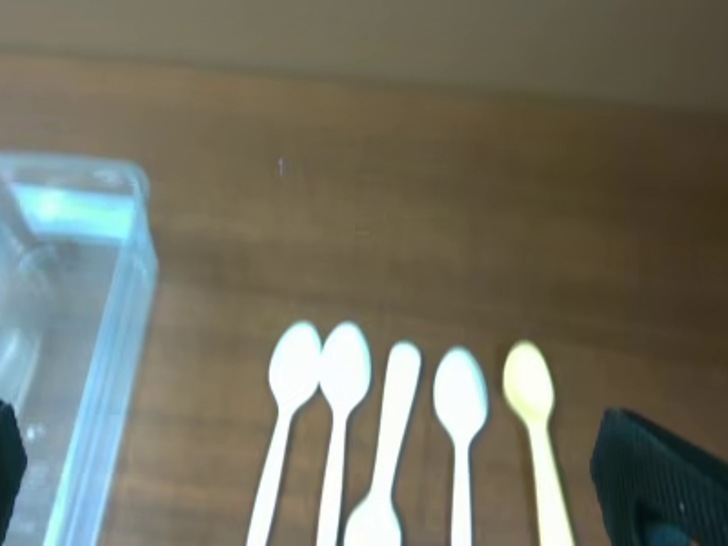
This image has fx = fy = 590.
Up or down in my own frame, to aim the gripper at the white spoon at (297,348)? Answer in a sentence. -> In the tool frame, the vertical direction toward the white spoon at (297,348) is down.
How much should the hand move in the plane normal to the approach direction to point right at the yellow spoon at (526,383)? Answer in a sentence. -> Aligning the claw with the yellow spoon at (526,383) in the end effector's frame takes 15.3 centimeters to the right and 20.6 centimeters down.
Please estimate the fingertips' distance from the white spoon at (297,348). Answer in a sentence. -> The fingertips are 34.0 centimeters from the white spoon at (297,348).
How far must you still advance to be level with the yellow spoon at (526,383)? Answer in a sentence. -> I'd say 25.6 centimeters.
